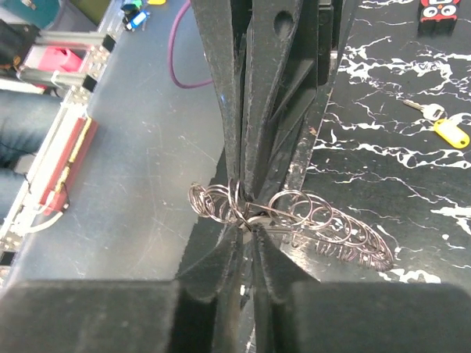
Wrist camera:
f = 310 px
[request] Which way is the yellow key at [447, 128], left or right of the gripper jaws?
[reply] right
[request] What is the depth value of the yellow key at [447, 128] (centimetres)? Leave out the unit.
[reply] 40.7
